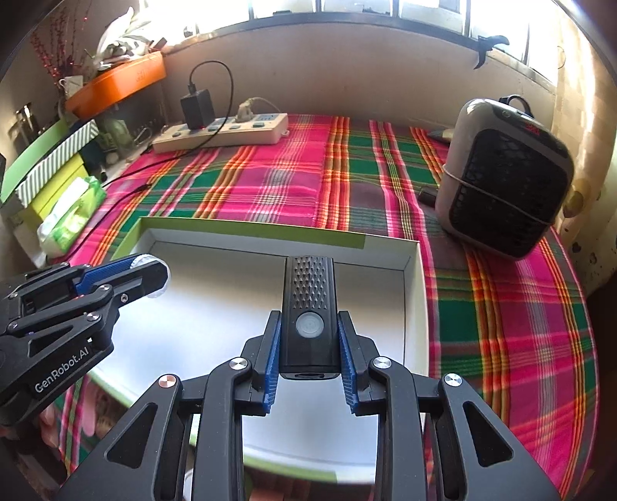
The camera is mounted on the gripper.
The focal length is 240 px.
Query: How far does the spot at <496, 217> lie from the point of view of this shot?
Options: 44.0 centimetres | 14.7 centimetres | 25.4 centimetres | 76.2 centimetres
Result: 14.7 centimetres
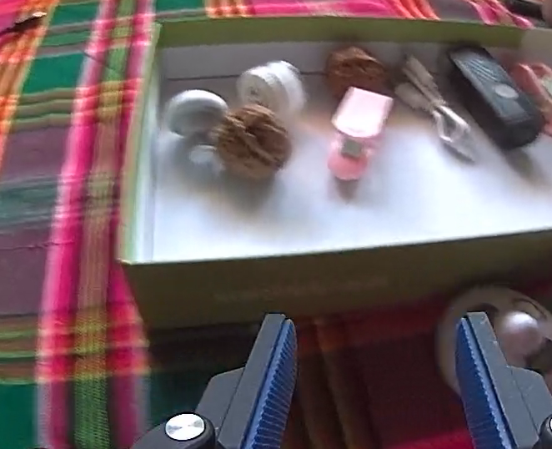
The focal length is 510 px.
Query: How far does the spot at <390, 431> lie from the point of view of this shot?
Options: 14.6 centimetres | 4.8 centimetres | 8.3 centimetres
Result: 14.6 centimetres
